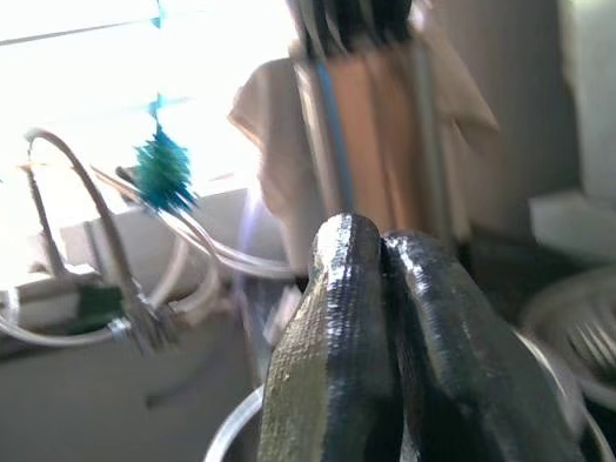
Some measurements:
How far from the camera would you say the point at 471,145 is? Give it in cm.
54.5 centimetres

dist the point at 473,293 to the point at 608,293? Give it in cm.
28.8 centimetres

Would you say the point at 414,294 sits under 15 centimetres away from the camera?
yes

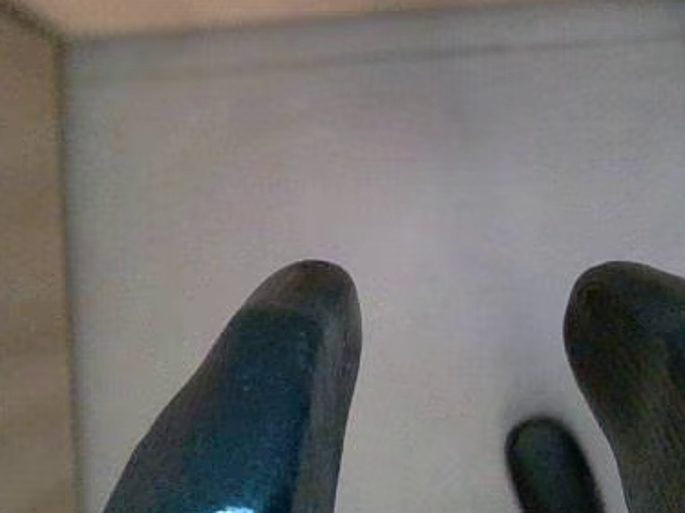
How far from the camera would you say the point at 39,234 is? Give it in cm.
66.7 centimetres

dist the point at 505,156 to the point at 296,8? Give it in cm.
22.7 centimetres

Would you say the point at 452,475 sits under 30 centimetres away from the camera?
no

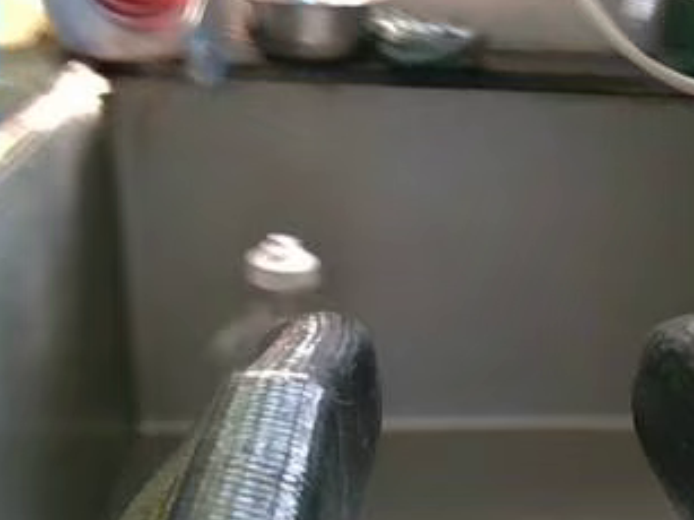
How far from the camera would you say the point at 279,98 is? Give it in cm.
50.2 centimetres

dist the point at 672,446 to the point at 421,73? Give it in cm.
42.1 centimetres

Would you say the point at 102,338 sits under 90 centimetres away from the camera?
yes

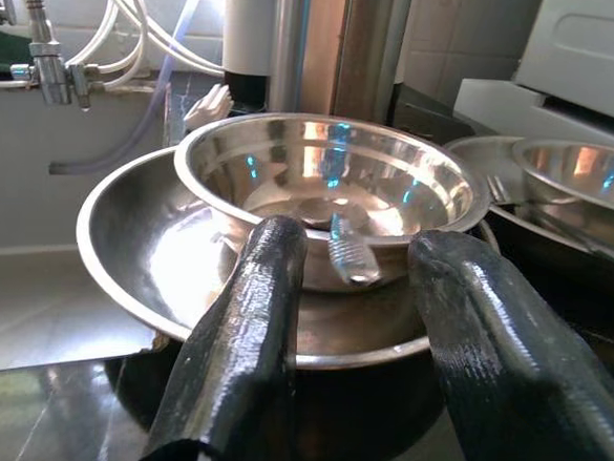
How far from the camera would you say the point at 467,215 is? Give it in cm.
17.8 centimetres

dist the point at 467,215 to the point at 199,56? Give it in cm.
44.4 centimetres

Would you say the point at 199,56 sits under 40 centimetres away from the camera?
no

